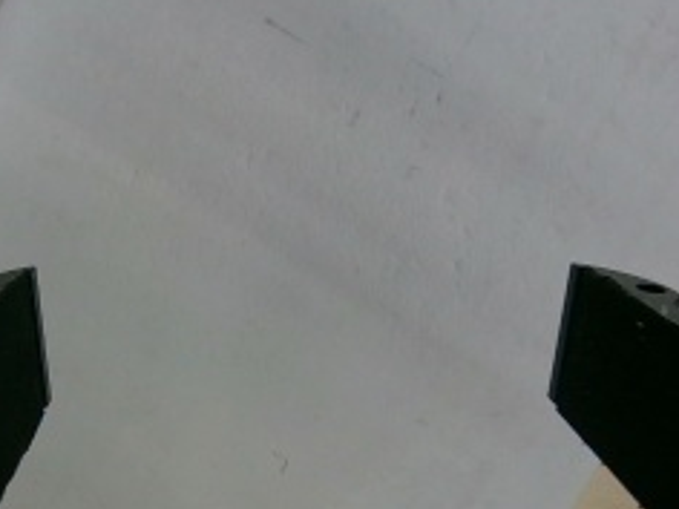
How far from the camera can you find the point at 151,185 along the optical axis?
216 millimetres

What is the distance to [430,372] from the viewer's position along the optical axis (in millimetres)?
236

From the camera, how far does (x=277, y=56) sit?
0.219m

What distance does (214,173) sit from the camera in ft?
0.719

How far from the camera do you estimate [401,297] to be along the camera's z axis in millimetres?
232

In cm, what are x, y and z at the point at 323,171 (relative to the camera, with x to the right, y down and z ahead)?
(-0.6, -3.0, 22.5)

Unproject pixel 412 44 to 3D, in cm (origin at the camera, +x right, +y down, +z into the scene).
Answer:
(2.5, -7.3, 22.6)

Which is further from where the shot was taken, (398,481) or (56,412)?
(398,481)

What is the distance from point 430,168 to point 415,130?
0.046 feet

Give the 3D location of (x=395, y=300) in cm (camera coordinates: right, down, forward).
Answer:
(1.9, 1.7, 23.2)

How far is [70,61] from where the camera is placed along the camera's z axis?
0.209 metres

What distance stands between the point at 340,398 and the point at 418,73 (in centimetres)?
11.9

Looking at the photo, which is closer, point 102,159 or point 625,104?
point 102,159

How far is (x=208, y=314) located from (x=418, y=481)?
0.100 metres

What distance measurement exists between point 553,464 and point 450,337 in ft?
0.203

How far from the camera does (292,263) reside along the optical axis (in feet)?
0.741

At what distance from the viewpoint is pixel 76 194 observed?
21.3 centimetres

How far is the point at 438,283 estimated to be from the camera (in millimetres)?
234

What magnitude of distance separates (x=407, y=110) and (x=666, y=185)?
0.313 ft

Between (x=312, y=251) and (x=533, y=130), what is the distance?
88 millimetres
